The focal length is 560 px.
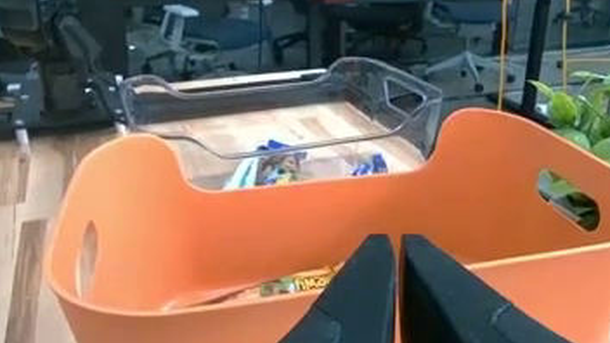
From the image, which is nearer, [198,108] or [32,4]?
[32,4]

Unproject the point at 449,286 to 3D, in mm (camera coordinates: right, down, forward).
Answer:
(21, 16, 78)

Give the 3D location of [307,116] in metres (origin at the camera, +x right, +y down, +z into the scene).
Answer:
(0.005, -0.075, 0.771)

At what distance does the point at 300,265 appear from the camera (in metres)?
0.412

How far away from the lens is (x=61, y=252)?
0.777 ft

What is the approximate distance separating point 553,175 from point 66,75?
571 millimetres

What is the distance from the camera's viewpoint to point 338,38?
10.176 feet

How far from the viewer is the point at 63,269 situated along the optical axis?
0.760 ft

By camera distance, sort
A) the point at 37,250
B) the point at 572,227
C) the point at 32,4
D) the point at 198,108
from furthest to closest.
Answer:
1. the point at 198,108
2. the point at 32,4
3. the point at 37,250
4. the point at 572,227

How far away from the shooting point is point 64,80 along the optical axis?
0.688m

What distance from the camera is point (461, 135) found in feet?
1.306

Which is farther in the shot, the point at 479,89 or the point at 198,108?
the point at 479,89

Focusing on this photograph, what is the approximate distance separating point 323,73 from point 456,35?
296.4 centimetres

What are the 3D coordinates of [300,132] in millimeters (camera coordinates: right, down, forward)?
(-4, -50, 709)

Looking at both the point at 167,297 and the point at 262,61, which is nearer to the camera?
the point at 167,297

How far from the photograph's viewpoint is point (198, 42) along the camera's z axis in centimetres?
302.1

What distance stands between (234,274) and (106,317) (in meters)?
0.202

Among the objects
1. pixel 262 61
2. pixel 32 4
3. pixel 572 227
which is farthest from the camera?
pixel 262 61

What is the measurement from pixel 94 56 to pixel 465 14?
3012mm

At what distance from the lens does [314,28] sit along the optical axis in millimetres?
2952

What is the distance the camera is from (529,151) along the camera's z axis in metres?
0.359

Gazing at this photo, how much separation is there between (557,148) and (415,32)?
327.6cm

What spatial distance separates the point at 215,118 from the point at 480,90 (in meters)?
2.976
